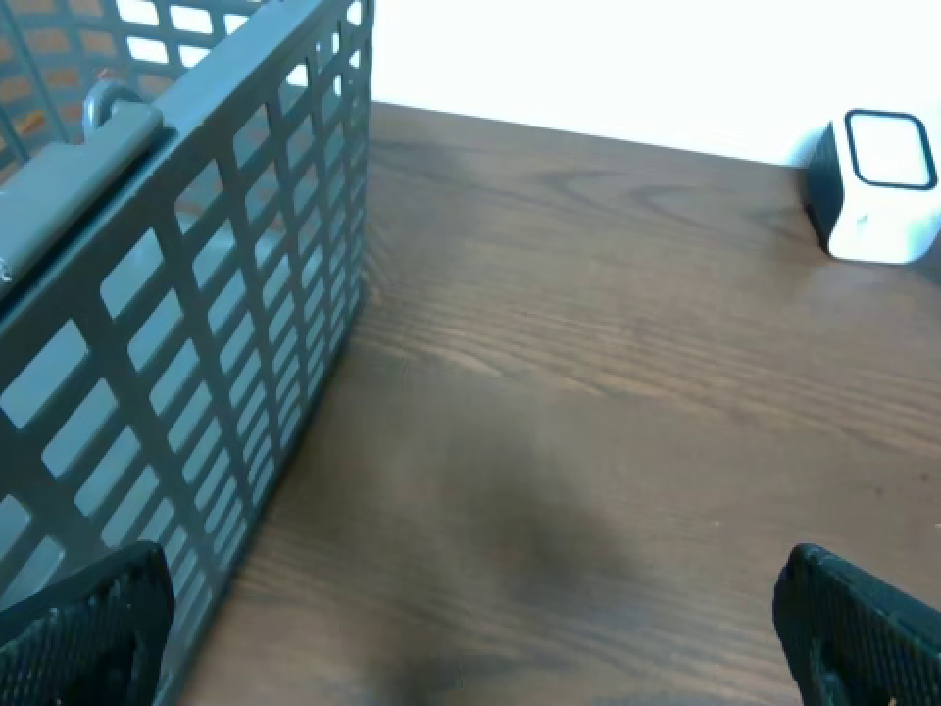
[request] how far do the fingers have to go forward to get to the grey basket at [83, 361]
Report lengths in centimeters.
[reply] 6.6
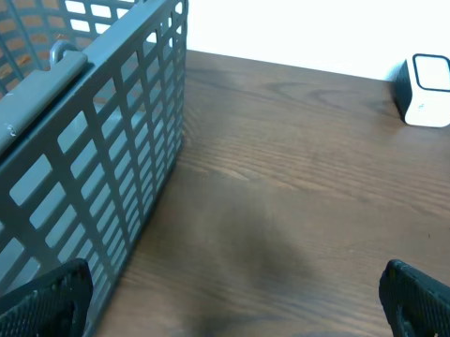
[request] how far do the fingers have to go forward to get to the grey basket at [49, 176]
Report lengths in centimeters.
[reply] 6.7
